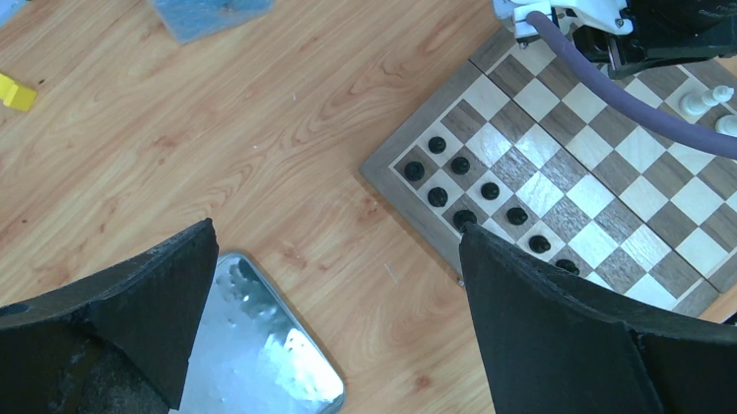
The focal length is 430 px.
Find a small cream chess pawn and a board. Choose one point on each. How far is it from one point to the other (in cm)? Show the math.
Small cream chess pawn: pixel (695, 103), depth: about 35.7 cm
Board: pixel (634, 202), depth: about 36.2 cm
Difference across the image: about 9.7 cm
Depth difference = 36.2 - 35.7 = 0.5 cm
Straight-line distance = sqrt(difference across the image^2 + depth difference^2) = sqrt(9.7^2 + 0.5^2) = 9.7 cm
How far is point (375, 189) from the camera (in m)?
0.42
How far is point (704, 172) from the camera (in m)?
0.36
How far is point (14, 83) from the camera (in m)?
0.46
